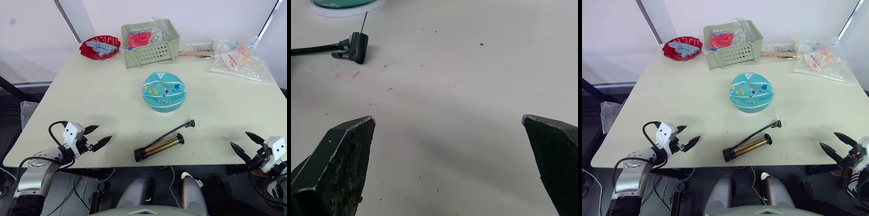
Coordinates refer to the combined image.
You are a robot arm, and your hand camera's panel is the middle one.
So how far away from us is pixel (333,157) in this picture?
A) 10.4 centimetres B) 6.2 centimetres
B)
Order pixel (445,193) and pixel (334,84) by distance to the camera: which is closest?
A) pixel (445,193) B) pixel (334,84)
A)
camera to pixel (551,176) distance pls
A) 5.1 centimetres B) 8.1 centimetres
B)
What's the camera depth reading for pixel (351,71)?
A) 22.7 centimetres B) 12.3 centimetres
A)
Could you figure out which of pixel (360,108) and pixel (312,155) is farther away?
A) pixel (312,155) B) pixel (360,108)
B)
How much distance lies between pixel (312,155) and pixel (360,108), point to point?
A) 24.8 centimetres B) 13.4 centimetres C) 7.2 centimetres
B)
